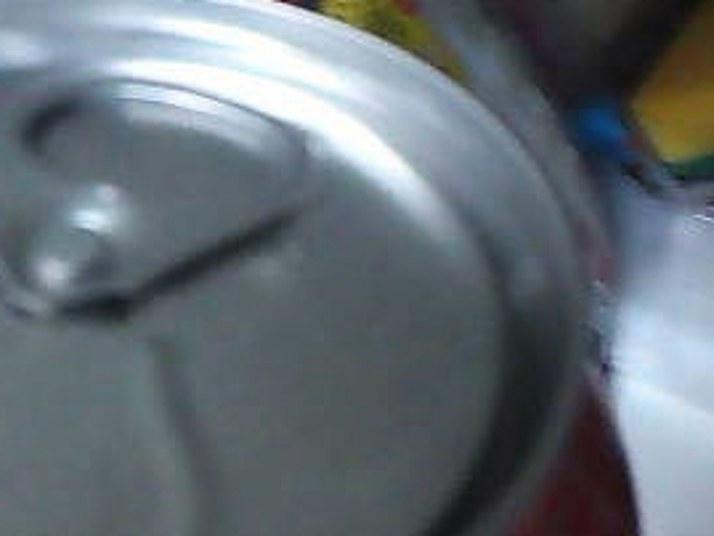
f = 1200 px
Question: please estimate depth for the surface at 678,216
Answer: Approximately 0.393 meters.

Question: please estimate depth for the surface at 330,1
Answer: Approximately 0.297 meters.

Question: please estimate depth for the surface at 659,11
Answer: Approximately 0.442 meters.

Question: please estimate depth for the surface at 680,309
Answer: Approximately 0.379 meters.

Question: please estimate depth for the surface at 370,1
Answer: Approximately 0.300 meters.

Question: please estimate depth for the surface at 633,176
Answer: Approximately 0.397 meters.

